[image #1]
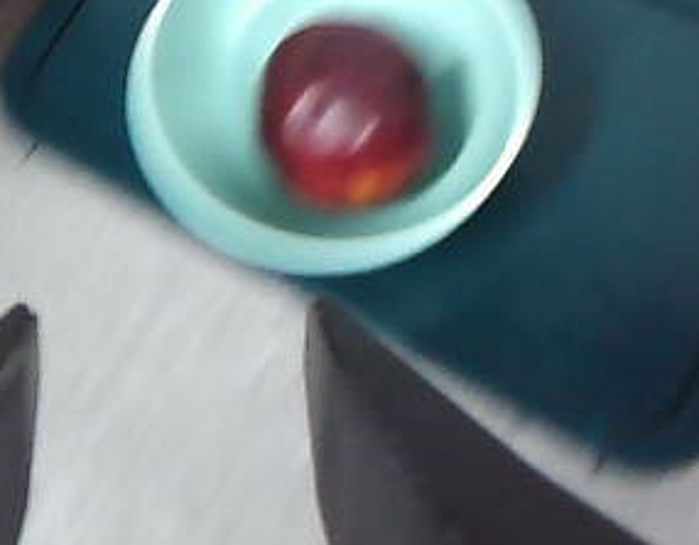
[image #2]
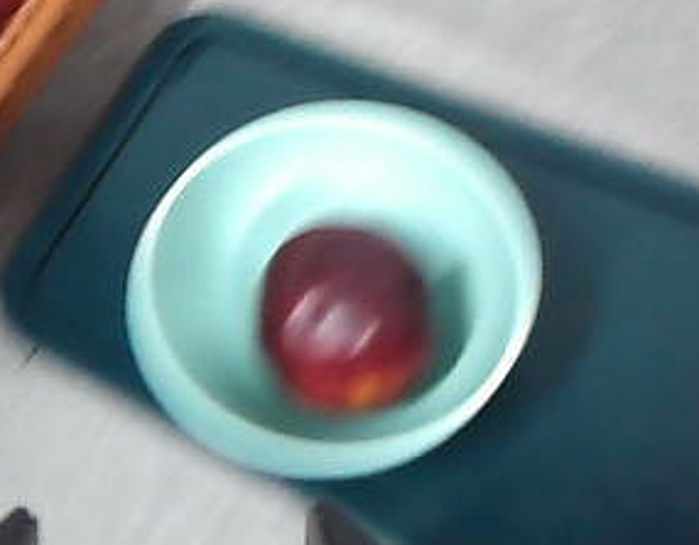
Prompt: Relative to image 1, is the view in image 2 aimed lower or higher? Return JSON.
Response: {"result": "higher"}

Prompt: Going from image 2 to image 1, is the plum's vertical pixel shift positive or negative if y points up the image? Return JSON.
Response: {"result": "positive"}

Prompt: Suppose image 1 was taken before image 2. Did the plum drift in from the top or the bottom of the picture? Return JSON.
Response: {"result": "the top"}

